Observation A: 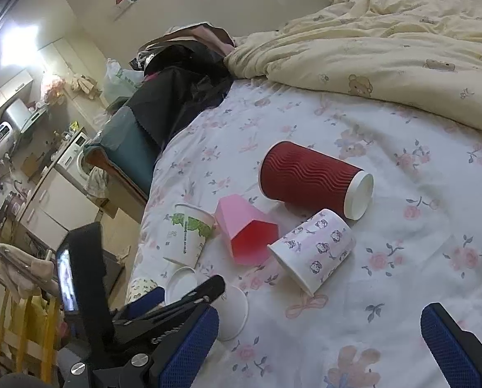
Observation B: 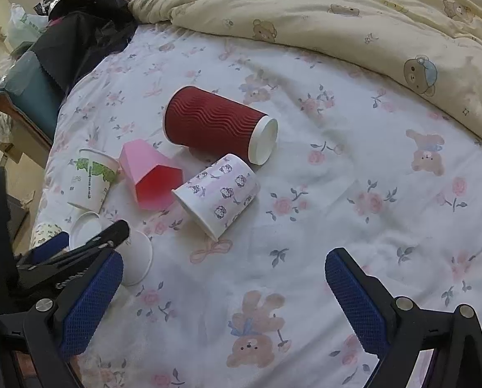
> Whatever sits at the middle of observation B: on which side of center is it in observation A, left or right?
right
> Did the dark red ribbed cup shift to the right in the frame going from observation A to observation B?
no
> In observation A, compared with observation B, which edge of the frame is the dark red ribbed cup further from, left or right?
left
